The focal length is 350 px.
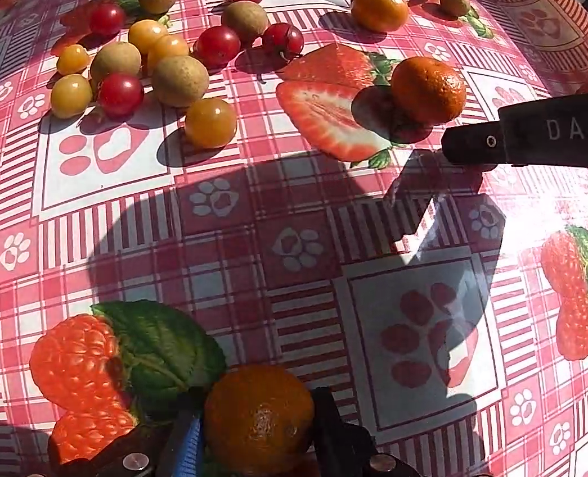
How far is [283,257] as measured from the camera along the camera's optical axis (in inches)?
5.46

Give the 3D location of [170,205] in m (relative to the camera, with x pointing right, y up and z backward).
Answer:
(-0.051, 0.015, -0.140)

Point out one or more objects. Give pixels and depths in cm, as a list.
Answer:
- orange mandarin (259,417): 9.0 cm

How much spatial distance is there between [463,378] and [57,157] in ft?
0.719

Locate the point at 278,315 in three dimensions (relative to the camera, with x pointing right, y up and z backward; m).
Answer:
(-0.006, -0.029, -0.131)

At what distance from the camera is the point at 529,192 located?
0.172m

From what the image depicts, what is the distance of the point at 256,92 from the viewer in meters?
0.166

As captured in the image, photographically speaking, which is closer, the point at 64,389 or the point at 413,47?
the point at 64,389

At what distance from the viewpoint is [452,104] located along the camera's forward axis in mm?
147

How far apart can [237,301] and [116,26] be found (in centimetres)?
18.7

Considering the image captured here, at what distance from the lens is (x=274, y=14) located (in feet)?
0.632

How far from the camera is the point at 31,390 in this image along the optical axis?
0.346ft

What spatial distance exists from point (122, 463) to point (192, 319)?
0.219ft

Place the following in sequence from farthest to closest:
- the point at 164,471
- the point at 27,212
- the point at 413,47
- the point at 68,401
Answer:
the point at 413,47, the point at 27,212, the point at 68,401, the point at 164,471

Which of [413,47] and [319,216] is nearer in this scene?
[319,216]

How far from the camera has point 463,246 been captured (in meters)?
0.152

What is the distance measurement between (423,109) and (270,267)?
106 millimetres

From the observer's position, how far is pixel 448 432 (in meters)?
0.121
